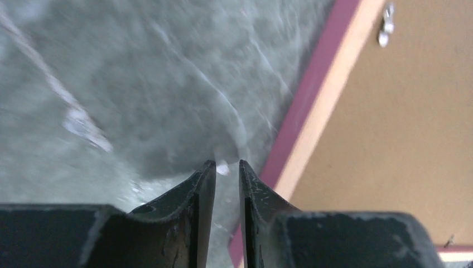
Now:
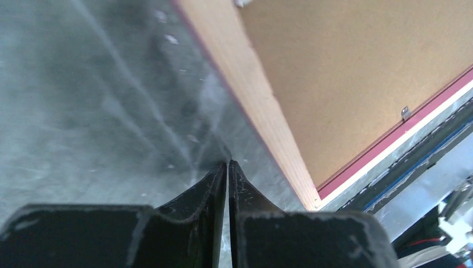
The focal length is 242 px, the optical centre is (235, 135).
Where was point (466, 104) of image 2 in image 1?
out of view
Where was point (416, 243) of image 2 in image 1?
out of view
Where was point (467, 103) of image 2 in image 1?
out of view
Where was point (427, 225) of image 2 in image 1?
out of view
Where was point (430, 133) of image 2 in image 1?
out of view
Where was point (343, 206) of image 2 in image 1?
out of view
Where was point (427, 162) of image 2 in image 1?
out of view
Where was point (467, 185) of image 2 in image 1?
out of view
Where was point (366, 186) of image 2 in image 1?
out of view
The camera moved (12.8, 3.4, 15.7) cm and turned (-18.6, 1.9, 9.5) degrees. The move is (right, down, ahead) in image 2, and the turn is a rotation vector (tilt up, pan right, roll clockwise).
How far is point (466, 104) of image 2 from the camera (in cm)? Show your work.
Match in image 1: out of view, so can't triangulate
Depth by eye ≈ 30.2 cm
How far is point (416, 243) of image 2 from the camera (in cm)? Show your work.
Match in image 1: out of view, so can't triangulate
Depth by eye ≈ 93.4 cm
